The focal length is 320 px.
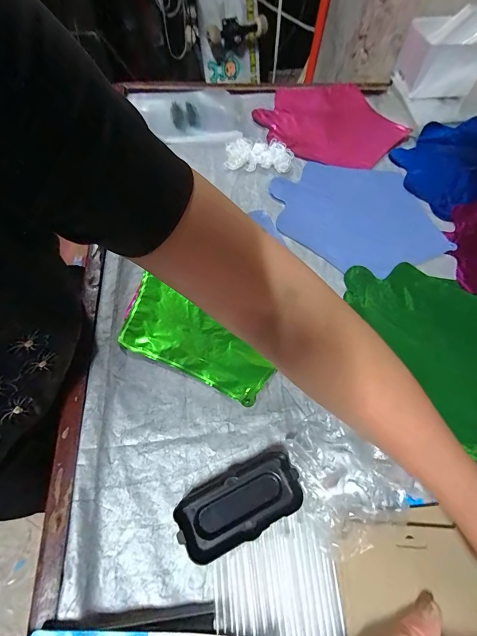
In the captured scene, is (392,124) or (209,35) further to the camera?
(209,35)

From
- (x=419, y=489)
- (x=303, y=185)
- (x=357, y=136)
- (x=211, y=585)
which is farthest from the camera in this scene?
(x=357, y=136)

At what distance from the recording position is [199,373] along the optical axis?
1.166 feet

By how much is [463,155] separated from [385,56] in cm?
24.2

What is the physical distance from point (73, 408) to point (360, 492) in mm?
293

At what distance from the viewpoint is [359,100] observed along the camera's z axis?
0.598m

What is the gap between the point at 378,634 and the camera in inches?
9.44

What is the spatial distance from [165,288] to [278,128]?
365 millimetres

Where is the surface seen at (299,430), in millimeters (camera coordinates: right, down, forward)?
(63, 117, 336)

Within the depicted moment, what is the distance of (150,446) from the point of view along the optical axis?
320 mm

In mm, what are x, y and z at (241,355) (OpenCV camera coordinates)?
(3, 43, 370)

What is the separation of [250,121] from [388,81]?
0.937 ft

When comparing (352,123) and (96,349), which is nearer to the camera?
(96,349)

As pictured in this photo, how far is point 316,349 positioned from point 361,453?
155 millimetres

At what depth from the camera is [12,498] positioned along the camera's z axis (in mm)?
445

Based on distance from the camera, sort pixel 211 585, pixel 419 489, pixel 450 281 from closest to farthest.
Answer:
pixel 211 585 → pixel 419 489 → pixel 450 281

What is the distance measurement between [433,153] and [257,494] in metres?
0.598

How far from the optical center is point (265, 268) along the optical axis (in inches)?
8.53

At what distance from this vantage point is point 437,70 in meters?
0.554

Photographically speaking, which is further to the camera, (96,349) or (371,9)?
(371,9)

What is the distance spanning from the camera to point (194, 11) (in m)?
0.878

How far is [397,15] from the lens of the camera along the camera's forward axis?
537 millimetres

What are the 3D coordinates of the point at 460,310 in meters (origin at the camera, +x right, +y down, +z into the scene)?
(0.281, -0.010, 0.407)
